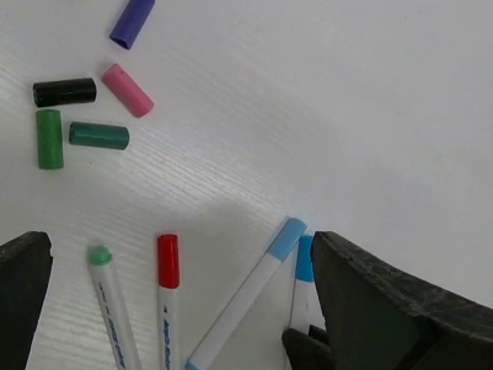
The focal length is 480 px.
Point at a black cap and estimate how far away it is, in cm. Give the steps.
Location: (68, 90)
Edge pixels: (33, 95), (94, 89)
Span in the image = √((94 - 33)² + (95 - 89)²) = 61 px
Real span ≈ 3.0 cm
Depth = focal length × real span / span in the image = 480 × 3.0 / 61 = 23.6 cm
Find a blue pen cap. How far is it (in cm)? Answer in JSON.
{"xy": [134, 16], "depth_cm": 25.3}
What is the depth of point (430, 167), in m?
0.376
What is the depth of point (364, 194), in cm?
34.9
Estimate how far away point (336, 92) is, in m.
0.326
